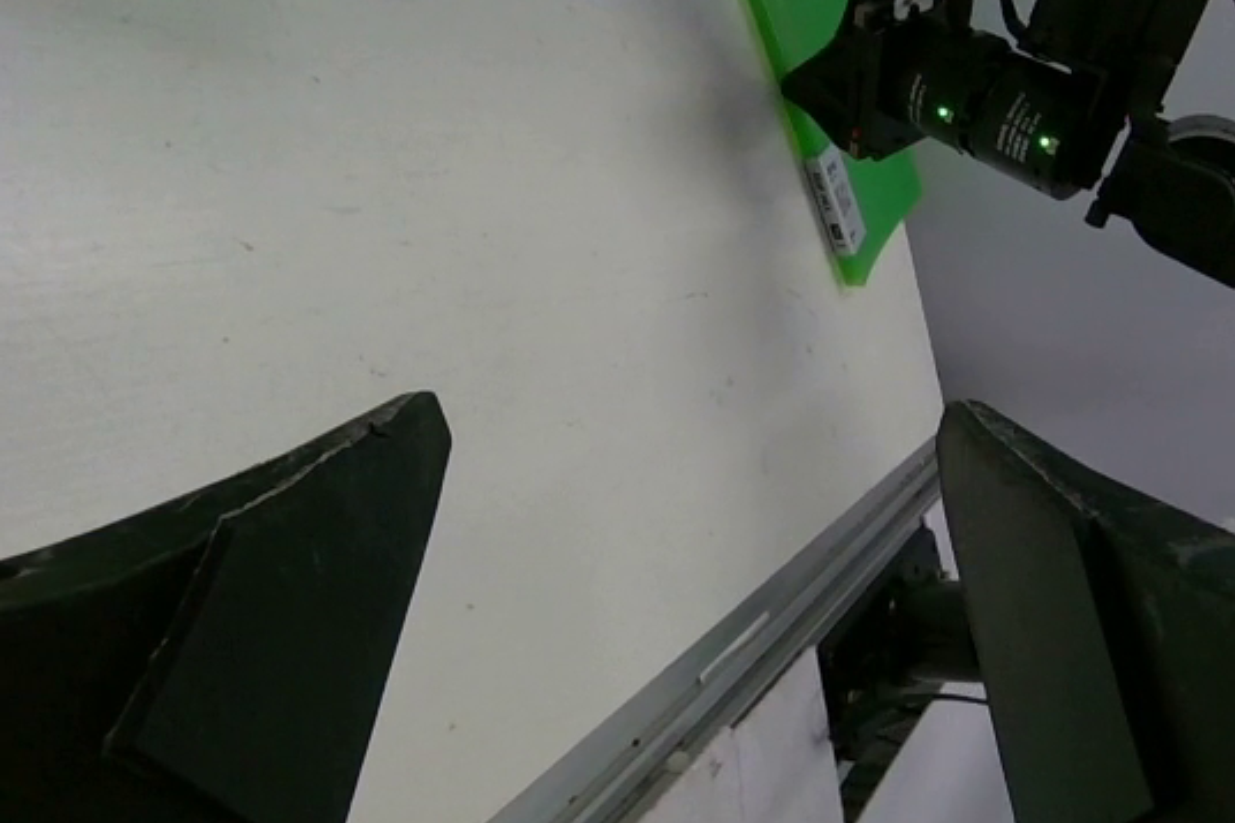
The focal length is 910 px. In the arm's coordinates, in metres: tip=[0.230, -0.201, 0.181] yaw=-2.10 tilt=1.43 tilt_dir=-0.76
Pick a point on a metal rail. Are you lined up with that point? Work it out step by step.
Metal rail: at (738, 651)
Spot straight below the gripper: (151, 516)
Offset right in the image: about 0.291 m
Offset up in the image: about -0.015 m
Image right, in the arm's axes = (cos(yaw), sin(yaw)) = (cos(-2.10), sin(-2.10)) = (-0.505, -0.863)
Image up, in the arm's axes = (-sin(yaw), cos(yaw)) = (0.863, -0.505)
Move = offset right * image right + offset up * image up = 0.291 * (-0.505, -0.863) + (-0.015) * (0.863, -0.505) = (-0.160, -0.244) m
New position = tip + move = (0.230, -0.201) + (-0.160, -0.244) = (0.070, -0.445) m
Length of the move = sqrt((-0.160)^2 + (-0.244)^2) = 0.292 m
Lined up (within 0.02 m)? 0.292 >= 0.02, so no
